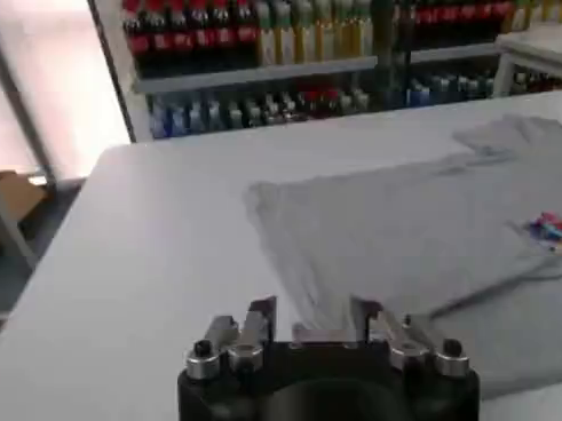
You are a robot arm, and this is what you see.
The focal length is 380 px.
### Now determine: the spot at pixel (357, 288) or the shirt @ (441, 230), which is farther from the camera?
The shirt @ (441, 230).

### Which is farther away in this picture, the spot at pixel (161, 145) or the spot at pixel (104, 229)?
I think the spot at pixel (161, 145).

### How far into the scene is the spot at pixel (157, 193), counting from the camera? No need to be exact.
Roughly 21 in from the viewpoint.

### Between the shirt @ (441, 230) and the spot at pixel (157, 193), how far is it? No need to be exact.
I'd say 15 in.

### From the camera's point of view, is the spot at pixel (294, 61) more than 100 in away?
no

